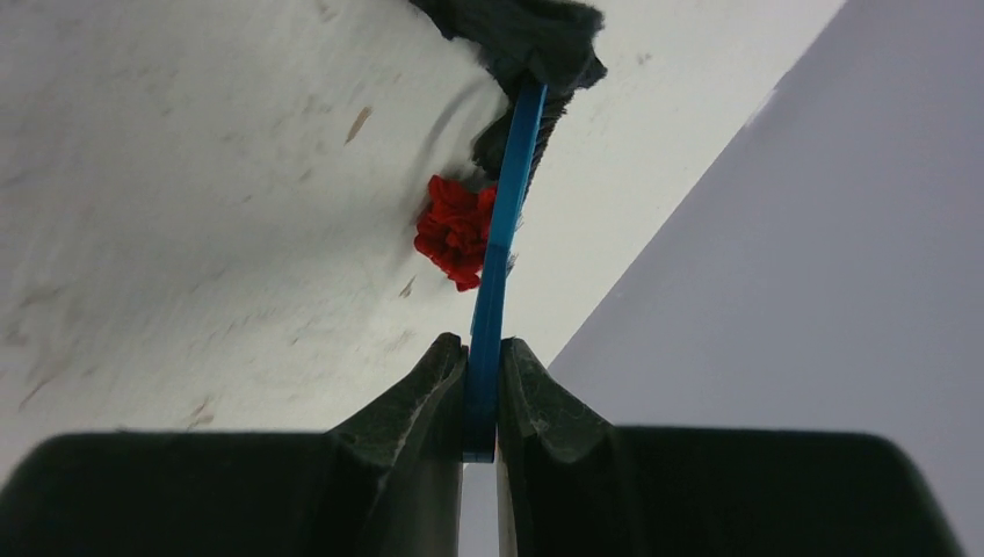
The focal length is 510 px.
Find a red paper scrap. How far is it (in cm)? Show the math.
Pixel: (455, 231)
Edge pixels: (445, 272), (461, 182)
Size in the image = sqrt((461 - 445)**2 + (272 - 182)**2) = 91 px
True size ~ 3.5 cm
Distance from the camera = focal length * true size / size in the image = 510 * 3.5 / 91 = 19.6 cm
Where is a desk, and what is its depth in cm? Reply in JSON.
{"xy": [174, 174], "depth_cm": 12.1}
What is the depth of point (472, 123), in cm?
18.4
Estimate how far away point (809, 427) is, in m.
0.403
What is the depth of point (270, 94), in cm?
12.4
